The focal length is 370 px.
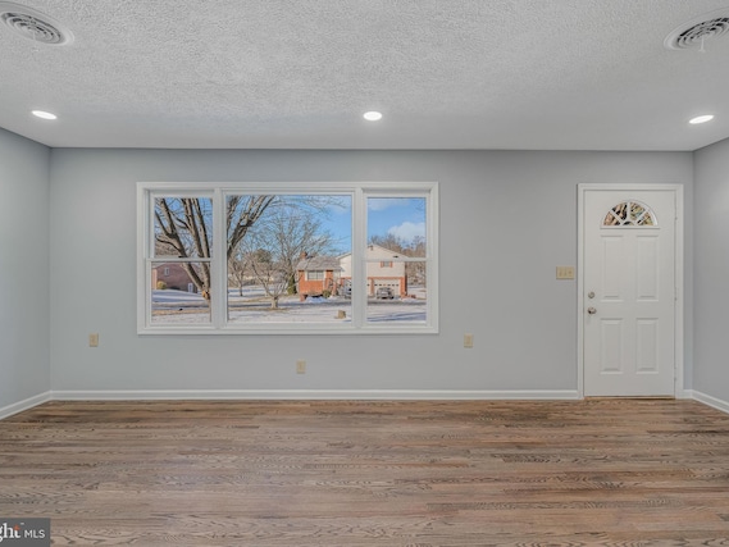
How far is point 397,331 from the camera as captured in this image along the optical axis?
361 centimetres

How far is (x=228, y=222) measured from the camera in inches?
146

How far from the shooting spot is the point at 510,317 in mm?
3578

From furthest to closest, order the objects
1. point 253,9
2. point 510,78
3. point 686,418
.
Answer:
point 686,418
point 510,78
point 253,9

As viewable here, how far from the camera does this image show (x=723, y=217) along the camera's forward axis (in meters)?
3.26

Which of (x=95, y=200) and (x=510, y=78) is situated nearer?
(x=510, y=78)

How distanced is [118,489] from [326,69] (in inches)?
106

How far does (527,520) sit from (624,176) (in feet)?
10.7

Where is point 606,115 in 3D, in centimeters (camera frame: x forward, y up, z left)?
(275, 118, -182)

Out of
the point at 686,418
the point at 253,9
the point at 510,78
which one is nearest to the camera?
the point at 253,9

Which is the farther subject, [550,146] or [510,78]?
[550,146]

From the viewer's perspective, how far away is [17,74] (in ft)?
7.36

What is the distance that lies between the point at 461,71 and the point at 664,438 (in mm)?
2979

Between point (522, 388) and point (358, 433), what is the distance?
174 centimetres

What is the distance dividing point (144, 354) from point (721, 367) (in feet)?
17.6

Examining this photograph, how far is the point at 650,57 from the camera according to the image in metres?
1.99

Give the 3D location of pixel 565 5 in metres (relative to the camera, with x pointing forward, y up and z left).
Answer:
(1.63, 1.19, -0.89)

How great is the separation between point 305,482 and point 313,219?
2.34m

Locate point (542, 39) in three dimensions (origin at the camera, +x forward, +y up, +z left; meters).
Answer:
(1.85, 1.18, -0.90)

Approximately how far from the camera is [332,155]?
3.60 meters

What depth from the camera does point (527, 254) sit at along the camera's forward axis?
3.58 meters

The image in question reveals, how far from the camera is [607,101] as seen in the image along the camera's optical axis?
8.28 feet
